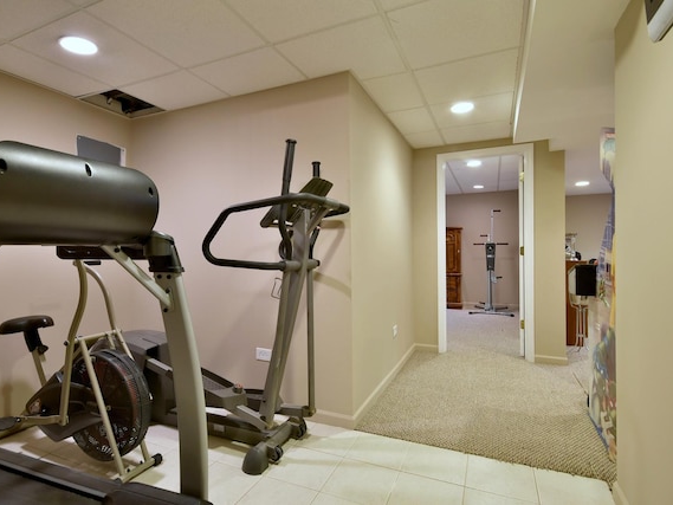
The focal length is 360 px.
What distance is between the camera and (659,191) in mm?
1315

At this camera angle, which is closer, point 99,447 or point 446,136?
point 99,447

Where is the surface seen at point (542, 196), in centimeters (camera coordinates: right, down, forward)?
(213, -58, 384)

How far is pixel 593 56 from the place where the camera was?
2018 mm

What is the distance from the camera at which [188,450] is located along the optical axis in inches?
47.1

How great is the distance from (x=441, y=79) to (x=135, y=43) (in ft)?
6.64

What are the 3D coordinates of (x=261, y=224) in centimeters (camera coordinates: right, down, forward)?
(-44, -17, 212)

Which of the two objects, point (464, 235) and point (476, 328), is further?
point (464, 235)

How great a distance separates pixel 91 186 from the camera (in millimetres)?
886

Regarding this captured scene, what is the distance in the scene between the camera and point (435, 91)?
284 centimetres

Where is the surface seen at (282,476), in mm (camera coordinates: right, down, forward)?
(-294, 1198, 1931)

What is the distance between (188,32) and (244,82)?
0.61 metres

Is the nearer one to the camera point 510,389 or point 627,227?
point 627,227

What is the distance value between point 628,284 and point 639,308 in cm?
15

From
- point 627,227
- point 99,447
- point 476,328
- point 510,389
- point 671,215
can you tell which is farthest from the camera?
point 476,328

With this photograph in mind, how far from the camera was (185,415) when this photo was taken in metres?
1.21

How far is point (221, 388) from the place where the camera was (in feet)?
7.39

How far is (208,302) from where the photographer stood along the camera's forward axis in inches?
115

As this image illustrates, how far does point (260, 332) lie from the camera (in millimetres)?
2725

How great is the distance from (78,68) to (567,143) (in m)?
4.16

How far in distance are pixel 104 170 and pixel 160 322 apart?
256 centimetres

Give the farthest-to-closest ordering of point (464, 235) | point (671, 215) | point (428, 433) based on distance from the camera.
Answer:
1. point (464, 235)
2. point (428, 433)
3. point (671, 215)

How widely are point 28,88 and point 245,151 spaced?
1596mm
